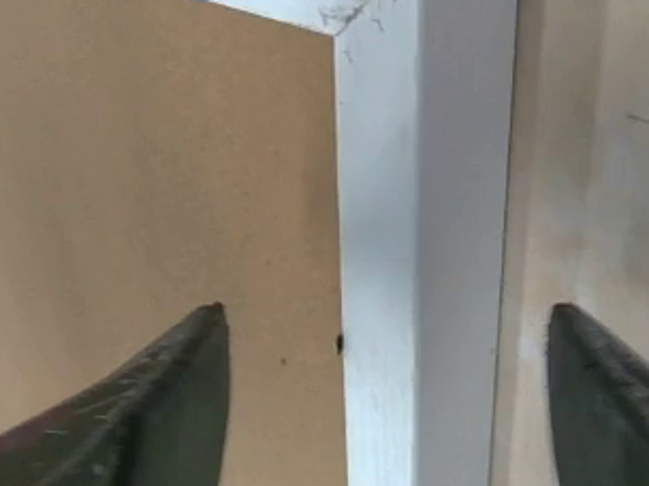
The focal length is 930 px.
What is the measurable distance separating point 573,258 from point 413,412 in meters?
0.040

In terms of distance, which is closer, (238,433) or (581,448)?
(581,448)

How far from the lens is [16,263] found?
29.2 centimetres

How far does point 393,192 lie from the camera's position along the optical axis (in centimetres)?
15.1

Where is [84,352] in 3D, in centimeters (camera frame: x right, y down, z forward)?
(-6.9, 3.2, 28.1)

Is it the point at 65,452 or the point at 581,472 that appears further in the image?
the point at 581,472

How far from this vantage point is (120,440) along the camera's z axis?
94 mm

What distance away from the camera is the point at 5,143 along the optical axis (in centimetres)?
26.3

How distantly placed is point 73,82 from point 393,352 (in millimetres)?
107

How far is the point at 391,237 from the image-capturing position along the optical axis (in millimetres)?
156

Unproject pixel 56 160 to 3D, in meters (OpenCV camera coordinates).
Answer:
(-0.068, -0.021, 0.245)

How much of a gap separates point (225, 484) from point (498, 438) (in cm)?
8.4

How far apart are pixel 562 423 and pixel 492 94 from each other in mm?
55

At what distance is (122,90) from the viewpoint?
0.208 meters

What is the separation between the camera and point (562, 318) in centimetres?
13.5

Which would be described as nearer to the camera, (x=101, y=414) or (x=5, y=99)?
(x=101, y=414)

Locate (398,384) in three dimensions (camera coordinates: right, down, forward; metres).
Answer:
(0.014, 0.026, 0.169)

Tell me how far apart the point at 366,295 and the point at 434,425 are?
0.030 metres

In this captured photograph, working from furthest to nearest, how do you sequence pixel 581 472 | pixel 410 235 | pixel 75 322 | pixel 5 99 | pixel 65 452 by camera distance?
pixel 75 322 > pixel 5 99 > pixel 410 235 > pixel 581 472 > pixel 65 452

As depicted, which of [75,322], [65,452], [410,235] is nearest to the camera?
[65,452]

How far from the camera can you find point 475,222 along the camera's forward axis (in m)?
0.162

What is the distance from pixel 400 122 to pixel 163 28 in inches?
2.62

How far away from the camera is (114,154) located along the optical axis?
0.729 feet
